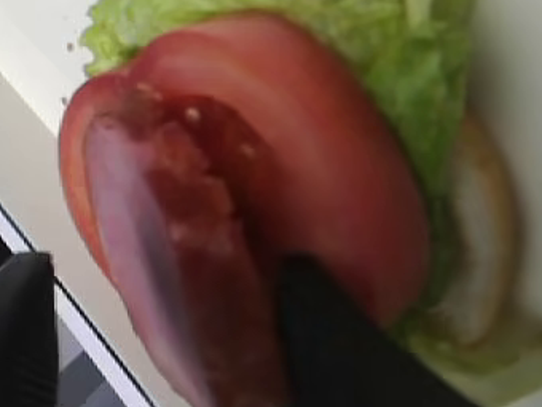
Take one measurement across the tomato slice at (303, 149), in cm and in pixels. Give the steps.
Physical size: about 5.5 cm
Endpoints: (199, 24), (419, 289)
Size in the image = sqrt((419 - 199)^2 + (289 - 24)^2) = 344 px
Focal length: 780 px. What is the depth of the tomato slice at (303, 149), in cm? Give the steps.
Distance = focal length * physical size / size in the image = 780 * 5.5 / 344 = 12.5 cm
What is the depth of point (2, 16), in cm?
23.8
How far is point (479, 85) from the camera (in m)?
0.14
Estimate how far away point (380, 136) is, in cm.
11.8
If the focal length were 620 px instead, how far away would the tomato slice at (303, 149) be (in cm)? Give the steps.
Distance = focal length * physical size / size in the image = 620 * 5.5 / 344 = 9.9 cm
